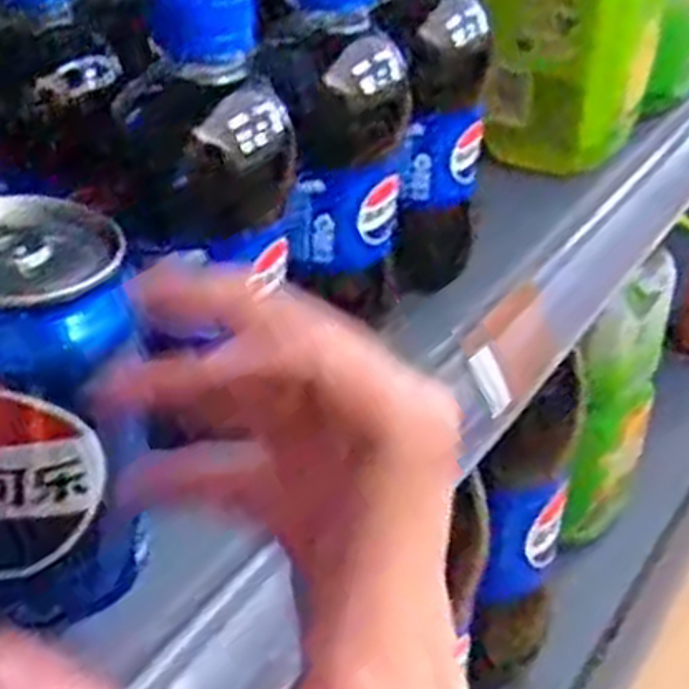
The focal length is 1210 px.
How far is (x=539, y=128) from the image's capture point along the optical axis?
0.617 meters

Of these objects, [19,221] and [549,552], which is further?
[549,552]

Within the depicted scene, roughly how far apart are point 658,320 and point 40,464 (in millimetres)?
648

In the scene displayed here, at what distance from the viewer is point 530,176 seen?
63.3 centimetres

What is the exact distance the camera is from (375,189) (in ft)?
1.461

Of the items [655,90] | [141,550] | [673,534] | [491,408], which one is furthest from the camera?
[673,534]

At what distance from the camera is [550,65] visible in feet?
1.963

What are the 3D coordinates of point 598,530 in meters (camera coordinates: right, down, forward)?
(0.213, 0.156, 1.014)

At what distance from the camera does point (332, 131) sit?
428 mm

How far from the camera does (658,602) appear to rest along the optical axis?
3.750 ft

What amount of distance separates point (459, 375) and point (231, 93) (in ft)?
0.582

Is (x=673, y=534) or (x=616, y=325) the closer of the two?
(x=616, y=325)

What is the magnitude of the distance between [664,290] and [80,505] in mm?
630

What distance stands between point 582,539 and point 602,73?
0.504 meters

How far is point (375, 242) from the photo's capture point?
453 mm

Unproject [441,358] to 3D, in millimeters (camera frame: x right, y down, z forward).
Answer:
(40, 6, 497)

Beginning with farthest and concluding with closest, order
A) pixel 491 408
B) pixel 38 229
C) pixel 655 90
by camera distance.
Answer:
pixel 655 90, pixel 491 408, pixel 38 229

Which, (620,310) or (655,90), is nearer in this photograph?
(655,90)

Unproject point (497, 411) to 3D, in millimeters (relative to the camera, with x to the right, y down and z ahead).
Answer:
(65, 28, 513)

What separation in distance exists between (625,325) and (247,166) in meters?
0.548

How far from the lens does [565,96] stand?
23.77 inches

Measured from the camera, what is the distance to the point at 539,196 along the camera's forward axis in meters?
0.641

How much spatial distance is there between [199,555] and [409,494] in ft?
0.510
